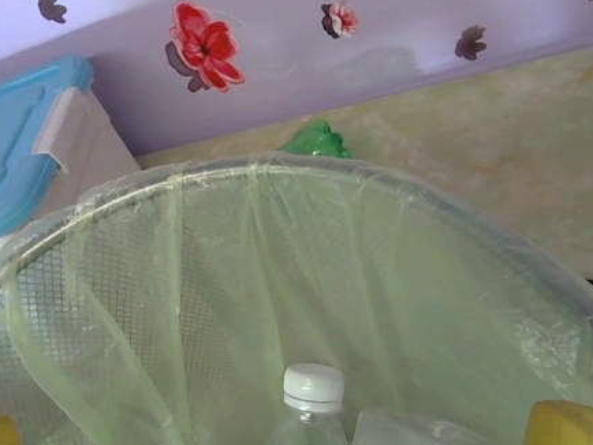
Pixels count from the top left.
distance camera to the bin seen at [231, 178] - 19.5 cm
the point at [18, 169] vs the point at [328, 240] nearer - the point at [328, 240]
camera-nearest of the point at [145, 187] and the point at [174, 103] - the point at [145, 187]
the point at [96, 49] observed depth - 61.5 cm
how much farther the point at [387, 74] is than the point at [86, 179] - 9.9 cm
